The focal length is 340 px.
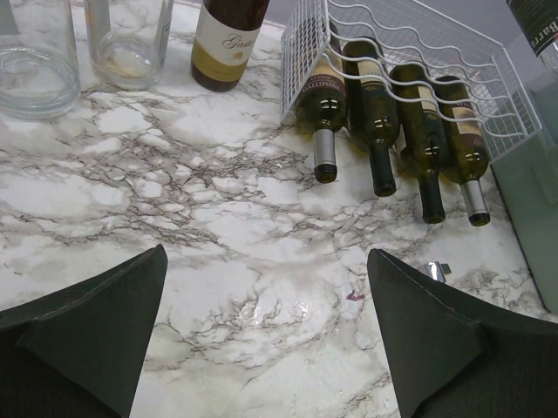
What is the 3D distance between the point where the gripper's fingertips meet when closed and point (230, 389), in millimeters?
231

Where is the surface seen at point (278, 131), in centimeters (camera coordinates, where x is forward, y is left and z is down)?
(49.9, 0.5, -12.0)

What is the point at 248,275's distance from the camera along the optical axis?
1.247ft

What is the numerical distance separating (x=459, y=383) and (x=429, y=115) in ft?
1.730

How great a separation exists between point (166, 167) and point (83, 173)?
0.086 meters

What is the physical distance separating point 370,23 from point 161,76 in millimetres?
339

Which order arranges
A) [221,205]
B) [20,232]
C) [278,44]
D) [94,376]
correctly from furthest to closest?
[278,44]
[221,205]
[20,232]
[94,376]

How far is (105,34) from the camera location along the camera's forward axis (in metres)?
0.370

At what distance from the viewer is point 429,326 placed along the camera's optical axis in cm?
9.0

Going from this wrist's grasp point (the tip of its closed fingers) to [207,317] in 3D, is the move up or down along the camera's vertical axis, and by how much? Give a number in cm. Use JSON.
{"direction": "down", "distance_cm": 8.6}

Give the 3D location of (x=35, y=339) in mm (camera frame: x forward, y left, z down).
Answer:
(70, 51, 26)

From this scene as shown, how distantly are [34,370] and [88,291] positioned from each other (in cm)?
2.7

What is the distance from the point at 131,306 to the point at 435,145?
1.665 feet

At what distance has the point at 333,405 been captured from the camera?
0.352 metres

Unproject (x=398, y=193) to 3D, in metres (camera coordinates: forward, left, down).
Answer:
(0.540, -0.184, -0.031)

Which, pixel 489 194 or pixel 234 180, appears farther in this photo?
pixel 489 194

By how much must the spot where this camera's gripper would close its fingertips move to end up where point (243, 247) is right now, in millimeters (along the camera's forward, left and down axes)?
(244, 37, 21)

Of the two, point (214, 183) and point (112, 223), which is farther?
point (214, 183)

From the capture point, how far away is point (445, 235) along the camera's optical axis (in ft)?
1.767

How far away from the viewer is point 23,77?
0.356 meters

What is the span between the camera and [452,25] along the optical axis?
56.8 cm

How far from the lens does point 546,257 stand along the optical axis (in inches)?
21.81

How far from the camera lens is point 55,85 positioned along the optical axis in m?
0.381

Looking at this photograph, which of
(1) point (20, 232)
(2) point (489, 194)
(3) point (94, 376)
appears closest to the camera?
(3) point (94, 376)

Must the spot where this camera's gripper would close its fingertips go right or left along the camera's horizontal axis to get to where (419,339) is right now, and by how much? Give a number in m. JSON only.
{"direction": "right", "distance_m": 0.046}

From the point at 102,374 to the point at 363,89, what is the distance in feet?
1.663

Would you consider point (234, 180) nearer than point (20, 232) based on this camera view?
No
